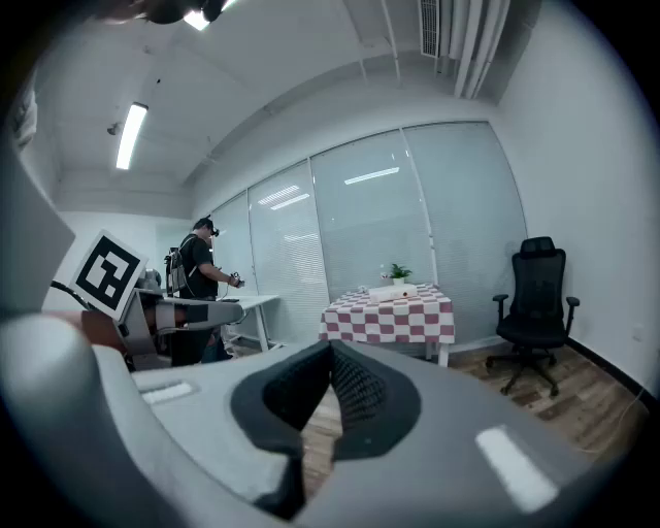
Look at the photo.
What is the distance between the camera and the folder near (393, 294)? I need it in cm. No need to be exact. About 98cm.
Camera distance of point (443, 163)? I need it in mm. About 1160mm from the camera.
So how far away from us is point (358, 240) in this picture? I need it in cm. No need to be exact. Somewhere near 153cm.
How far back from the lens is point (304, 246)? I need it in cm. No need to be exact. The depth is 176cm.
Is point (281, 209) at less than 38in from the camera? No.
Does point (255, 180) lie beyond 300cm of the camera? No.
